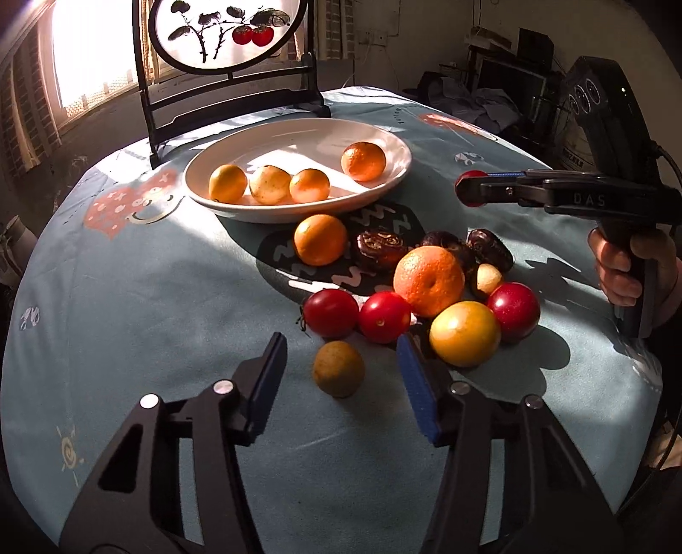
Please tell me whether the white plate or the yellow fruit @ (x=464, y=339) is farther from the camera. That would be the white plate.
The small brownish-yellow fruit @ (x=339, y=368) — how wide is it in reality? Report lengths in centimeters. About 3 centimetres, judging by the image.
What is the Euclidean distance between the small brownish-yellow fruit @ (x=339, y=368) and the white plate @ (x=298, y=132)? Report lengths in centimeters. The distance is about 35 centimetres.
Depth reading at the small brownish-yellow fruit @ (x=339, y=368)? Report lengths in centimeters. About 12 centimetres.
